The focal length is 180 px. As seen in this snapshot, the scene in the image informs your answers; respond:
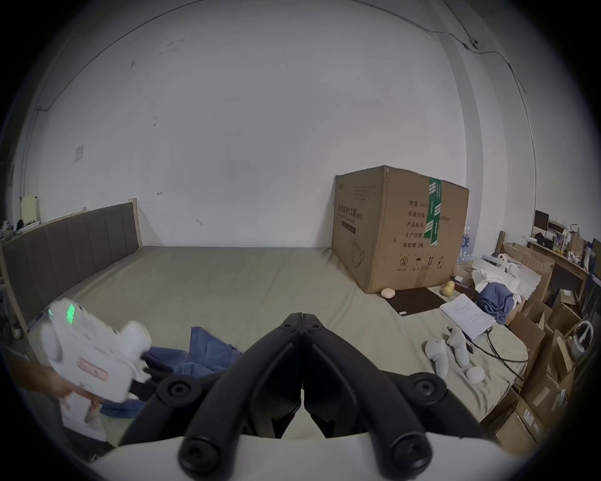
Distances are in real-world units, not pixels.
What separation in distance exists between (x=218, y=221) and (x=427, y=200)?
1.177 meters

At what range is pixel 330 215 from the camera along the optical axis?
3.878ft

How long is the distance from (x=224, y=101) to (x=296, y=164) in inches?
26.75

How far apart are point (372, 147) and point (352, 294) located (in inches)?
39.05

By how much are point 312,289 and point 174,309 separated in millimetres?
514

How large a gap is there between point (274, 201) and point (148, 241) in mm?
1063

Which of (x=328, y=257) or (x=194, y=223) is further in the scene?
(x=194, y=223)

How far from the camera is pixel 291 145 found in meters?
1.025

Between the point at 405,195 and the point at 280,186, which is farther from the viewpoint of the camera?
the point at 280,186

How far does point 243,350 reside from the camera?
1.222 feet

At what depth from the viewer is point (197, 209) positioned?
3.512 ft

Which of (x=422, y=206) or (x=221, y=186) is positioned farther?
(x=221, y=186)

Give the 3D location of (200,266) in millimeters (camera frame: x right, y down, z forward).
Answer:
(-501, 131, 804)

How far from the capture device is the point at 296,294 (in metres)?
0.642

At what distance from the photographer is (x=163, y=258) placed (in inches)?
33.78

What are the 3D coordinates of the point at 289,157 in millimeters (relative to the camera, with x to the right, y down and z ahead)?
(-71, -529, 1047)

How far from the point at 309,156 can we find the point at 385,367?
1123 mm

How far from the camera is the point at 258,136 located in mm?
986

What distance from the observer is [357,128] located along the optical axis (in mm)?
1018

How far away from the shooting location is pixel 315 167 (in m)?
1.081

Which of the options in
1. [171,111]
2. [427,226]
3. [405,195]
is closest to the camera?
[405,195]

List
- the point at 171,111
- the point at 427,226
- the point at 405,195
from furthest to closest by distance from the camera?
the point at 171,111, the point at 427,226, the point at 405,195

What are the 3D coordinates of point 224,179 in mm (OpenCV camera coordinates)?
(-486, -398, 1040)
